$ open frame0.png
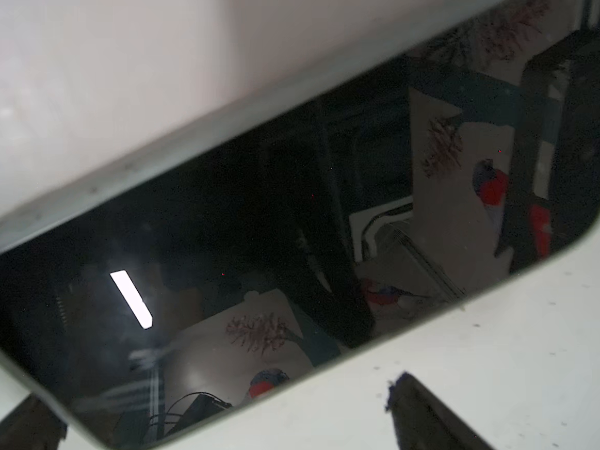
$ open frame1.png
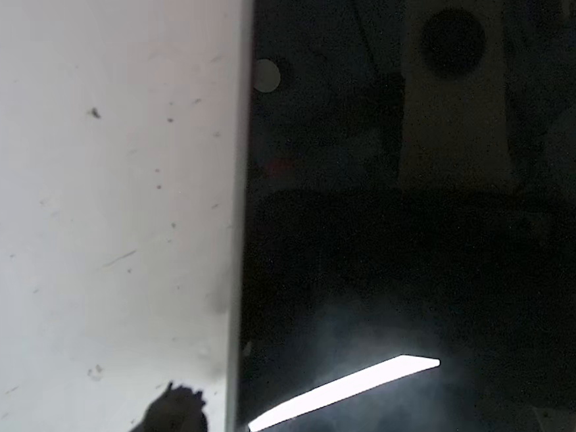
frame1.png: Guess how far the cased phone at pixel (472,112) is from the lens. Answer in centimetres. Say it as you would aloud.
Seven centimetres
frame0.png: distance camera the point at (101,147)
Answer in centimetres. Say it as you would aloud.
Six centimetres
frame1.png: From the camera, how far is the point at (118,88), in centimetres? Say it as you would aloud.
Ten centimetres
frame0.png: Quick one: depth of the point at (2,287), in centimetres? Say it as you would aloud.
Six centimetres
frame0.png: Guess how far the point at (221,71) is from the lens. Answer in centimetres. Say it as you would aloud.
Six centimetres
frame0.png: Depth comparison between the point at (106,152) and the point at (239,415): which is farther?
The point at (239,415)
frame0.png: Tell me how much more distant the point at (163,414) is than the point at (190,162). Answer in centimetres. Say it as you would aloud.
Three centimetres
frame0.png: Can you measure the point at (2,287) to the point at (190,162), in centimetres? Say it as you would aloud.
Five centimetres
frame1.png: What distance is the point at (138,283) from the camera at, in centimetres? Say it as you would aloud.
Twelve centimetres
